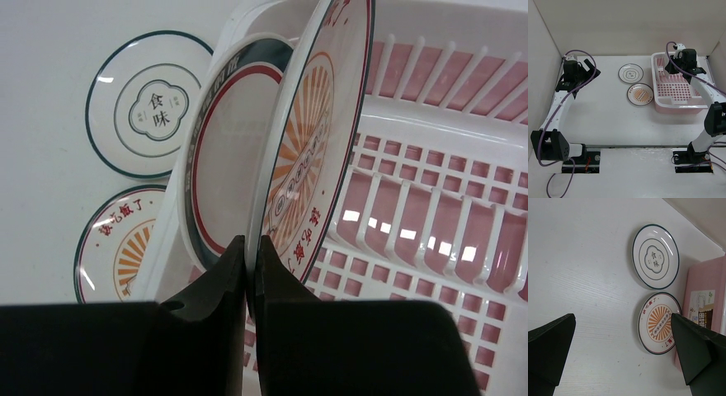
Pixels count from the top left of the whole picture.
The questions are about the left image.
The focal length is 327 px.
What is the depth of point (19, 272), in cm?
39.6
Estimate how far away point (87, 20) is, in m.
0.431
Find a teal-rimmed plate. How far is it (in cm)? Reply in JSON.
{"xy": [218, 157], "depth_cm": 22.1}
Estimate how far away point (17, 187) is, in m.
0.414
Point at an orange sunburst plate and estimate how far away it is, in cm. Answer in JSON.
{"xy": [317, 140], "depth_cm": 18.2}
